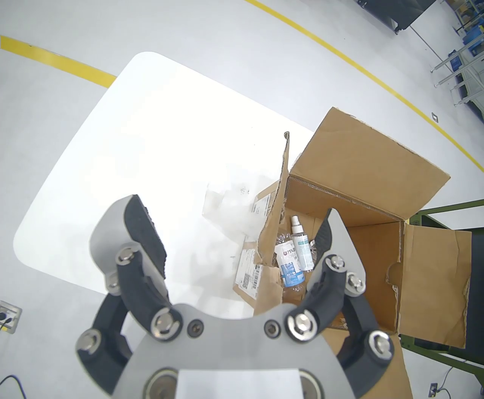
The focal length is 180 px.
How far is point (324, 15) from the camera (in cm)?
187.8
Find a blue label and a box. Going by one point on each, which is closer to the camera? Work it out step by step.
Blue label: pixel (291, 279), depth ~ 37.8 cm
Box: pixel (350, 168), depth ~ 30.9 cm
Depths: 30.9 < 37.8
Answer: box
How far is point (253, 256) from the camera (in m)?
0.362
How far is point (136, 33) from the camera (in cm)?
116.6
